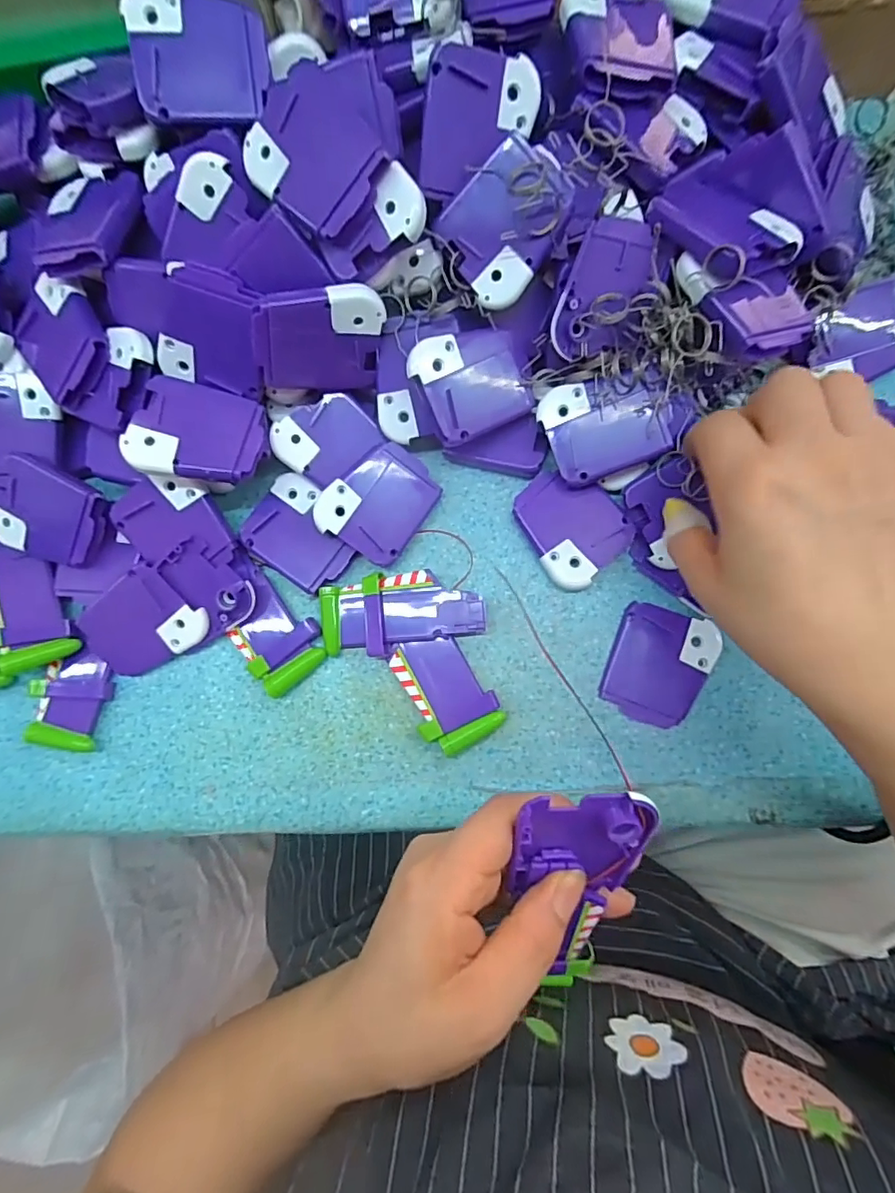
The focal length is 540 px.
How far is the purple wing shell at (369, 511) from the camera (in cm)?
29.9
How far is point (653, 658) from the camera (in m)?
0.29
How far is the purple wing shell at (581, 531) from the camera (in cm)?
30.1
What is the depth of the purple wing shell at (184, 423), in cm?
27.9
